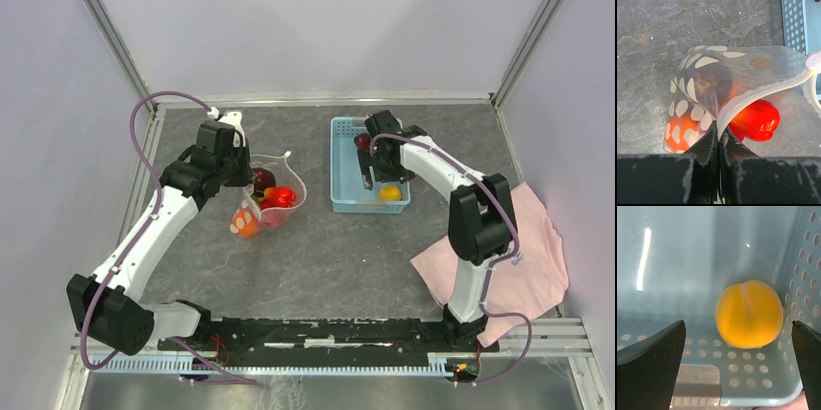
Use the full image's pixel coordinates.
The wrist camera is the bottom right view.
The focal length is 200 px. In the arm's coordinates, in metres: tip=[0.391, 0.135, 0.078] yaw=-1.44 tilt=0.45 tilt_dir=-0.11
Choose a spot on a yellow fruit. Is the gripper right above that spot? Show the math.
Yellow fruit: at (749, 314)
Where the gripper would land: (736, 316)
Gap right in the picture ≈ 0.010 m
Gap up in the picture ≈ 0.002 m
Picture right, in the arm's axes = (cos(yaw), sin(yaw)) = (cos(-1.44), sin(-1.44)) = (0.130, -0.991)
Picture up, in the arm's axes = (-sin(yaw), cos(yaw)) = (0.991, 0.130)
Move = gap right × picture right + gap up × picture up = 0.010 × (0.130, -0.991) + 0.002 × (0.991, 0.130) = (0.003, -0.010) m
Target = tip + move = (0.391, 0.135) + (0.003, -0.010) = (0.394, 0.125) m
Distance to move = √(0.003² + (-0.010)²) = 0.010 m
Lined up (within 0.02 m)? 0.010 < 0.02, so yes
